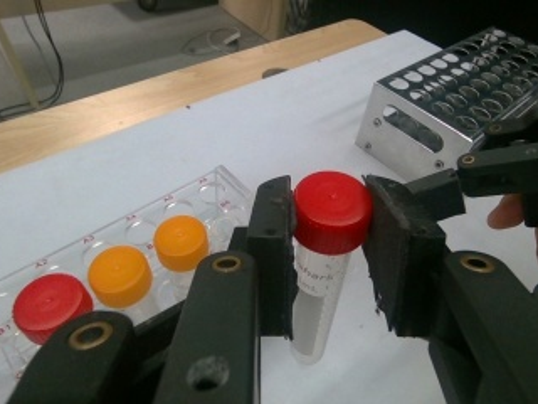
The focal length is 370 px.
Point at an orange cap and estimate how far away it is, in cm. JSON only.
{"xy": [118, 271], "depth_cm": 13.1}
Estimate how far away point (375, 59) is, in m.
0.515
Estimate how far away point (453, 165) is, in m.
0.312
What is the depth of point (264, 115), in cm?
40.1
